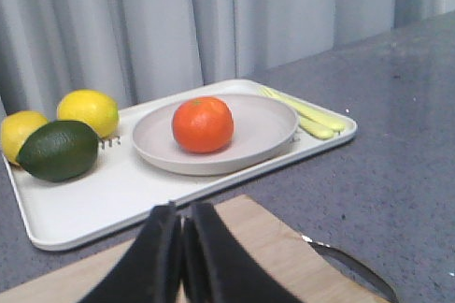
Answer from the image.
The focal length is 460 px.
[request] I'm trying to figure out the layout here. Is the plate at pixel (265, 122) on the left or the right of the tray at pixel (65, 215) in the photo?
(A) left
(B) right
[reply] B
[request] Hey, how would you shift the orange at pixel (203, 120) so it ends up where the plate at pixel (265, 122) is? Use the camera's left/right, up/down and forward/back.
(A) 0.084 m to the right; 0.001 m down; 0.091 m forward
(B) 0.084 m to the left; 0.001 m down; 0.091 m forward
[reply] A
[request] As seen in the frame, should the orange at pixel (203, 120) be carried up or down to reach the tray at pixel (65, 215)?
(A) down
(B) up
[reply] A
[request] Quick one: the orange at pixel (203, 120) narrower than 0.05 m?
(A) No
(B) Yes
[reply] A
